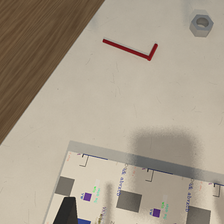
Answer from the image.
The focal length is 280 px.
Operator: Could you tell me how far apart the hex key at [133, 51] and the nut at [203, 22] really are, in cm? Just the number.
Robot: 10
Operator: Work out which of point [22, 71] and point [161, 119] is closer to the camera.
Robot: point [161, 119]
Operator: Given 72 centimetres, is the nut at [203, 22] nearer the camera than that? True or false?
Robot: true
